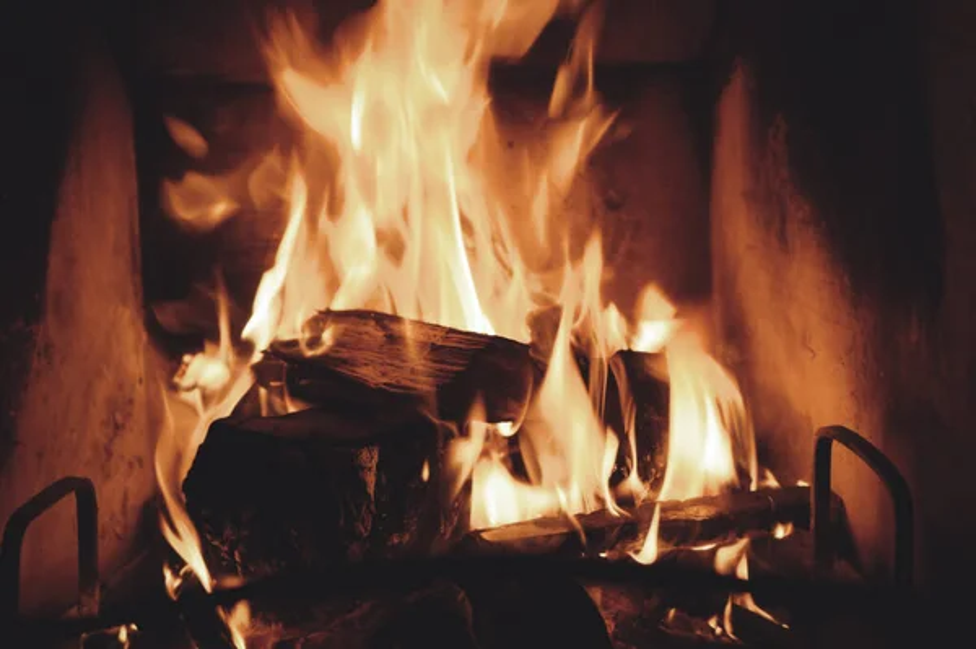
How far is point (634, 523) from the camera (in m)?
0.957
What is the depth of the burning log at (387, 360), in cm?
99.2
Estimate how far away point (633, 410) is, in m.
1.027
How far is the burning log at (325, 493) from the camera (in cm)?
89.2
